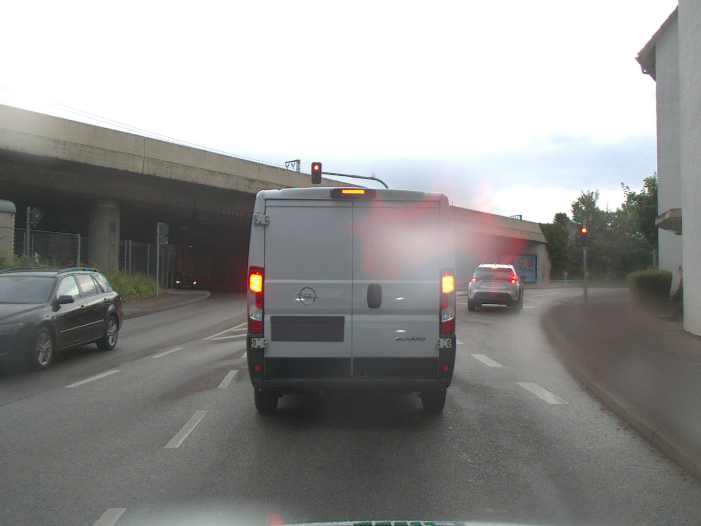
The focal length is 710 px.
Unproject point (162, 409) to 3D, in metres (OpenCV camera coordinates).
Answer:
(-2.03, 1.50, 7.71)

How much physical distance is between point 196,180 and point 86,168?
18.4ft

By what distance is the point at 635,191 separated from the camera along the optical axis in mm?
33161

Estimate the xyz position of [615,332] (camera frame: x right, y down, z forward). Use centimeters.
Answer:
(555, 139, 1466)

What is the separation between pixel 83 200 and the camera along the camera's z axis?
37.9 meters

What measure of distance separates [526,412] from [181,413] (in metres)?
3.67

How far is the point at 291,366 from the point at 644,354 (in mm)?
7027

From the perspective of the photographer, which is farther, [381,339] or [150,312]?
[150,312]

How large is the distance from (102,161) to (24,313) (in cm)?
2412

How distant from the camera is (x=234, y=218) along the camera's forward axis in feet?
147

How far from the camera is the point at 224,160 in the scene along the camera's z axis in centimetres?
3902

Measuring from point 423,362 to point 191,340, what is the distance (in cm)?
879

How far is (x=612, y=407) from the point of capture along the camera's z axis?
7.82 meters

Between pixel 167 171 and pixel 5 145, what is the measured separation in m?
8.04

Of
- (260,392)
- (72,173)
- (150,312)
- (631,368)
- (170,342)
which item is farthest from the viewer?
(72,173)

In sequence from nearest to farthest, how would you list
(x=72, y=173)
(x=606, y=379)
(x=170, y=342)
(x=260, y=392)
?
(x=260, y=392), (x=606, y=379), (x=170, y=342), (x=72, y=173)

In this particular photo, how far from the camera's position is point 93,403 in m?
8.07

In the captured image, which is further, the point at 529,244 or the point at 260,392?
the point at 529,244

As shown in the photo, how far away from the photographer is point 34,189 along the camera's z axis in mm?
34454

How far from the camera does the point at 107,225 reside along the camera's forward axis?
123ft

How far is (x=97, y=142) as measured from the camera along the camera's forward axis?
108ft

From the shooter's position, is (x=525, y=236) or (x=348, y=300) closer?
(x=348, y=300)

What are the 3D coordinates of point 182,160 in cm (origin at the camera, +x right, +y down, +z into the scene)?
(-867, -504, 3682)
